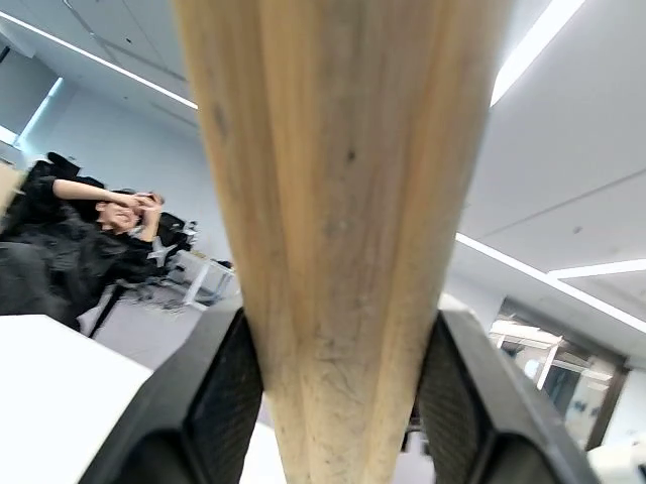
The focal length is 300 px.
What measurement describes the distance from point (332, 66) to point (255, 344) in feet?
0.198

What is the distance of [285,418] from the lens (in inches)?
3.54

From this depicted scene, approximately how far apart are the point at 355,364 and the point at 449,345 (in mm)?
22

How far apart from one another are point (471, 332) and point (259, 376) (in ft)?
0.176

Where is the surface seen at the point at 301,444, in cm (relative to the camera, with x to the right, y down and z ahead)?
(-1.0, 5.6, 9.6)

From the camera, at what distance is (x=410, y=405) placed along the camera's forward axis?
0.277 ft

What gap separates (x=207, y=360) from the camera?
62 mm

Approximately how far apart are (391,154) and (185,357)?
0.182 feet

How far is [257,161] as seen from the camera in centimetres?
5.4

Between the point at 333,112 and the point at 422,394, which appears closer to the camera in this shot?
the point at 333,112

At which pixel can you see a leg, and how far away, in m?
[343, 202], 0.054 m

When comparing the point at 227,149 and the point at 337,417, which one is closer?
the point at 227,149

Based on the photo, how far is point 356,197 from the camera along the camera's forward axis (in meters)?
0.053

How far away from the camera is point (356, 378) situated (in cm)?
7.7

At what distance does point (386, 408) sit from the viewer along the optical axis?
84mm

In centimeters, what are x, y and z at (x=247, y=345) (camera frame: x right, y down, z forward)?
(-2.1, 1.9, 7.4)

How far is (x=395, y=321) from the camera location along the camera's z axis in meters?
0.068
